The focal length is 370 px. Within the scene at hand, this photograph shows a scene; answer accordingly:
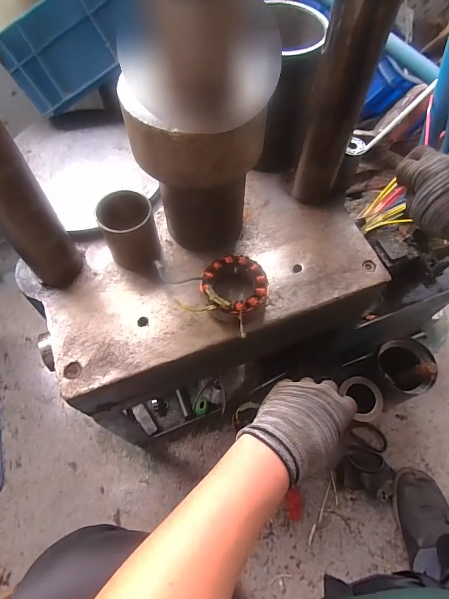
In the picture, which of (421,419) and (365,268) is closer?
(365,268)

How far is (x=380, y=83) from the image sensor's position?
2.217 ft

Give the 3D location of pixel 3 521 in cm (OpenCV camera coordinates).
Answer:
(-45.0, 45.1, 74.7)

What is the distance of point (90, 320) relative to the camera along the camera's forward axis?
0.48 metres

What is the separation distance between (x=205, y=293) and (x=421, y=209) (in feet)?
0.97

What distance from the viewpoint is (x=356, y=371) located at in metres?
0.89

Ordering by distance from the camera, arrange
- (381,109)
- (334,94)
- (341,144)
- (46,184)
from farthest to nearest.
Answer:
(381,109)
(46,184)
(341,144)
(334,94)

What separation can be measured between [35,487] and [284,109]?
87.3 cm

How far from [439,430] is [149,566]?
2.628ft

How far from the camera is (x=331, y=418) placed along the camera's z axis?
0.38m

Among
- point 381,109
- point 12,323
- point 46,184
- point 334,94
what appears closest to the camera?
point 334,94

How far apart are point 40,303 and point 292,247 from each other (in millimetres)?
357

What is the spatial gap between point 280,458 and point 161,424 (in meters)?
0.55

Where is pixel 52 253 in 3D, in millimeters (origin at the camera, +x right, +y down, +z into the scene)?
(-215, -57, 456)

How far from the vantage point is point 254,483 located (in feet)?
1.04

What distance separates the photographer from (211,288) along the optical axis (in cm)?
45.4

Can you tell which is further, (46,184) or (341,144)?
(46,184)

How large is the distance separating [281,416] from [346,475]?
529mm

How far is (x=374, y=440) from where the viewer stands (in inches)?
32.52

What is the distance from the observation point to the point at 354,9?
355 millimetres

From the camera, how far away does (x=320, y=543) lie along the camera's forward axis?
0.74 metres

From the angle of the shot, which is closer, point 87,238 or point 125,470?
point 87,238

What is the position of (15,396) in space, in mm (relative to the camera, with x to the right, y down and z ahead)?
(-496, 231, 867)
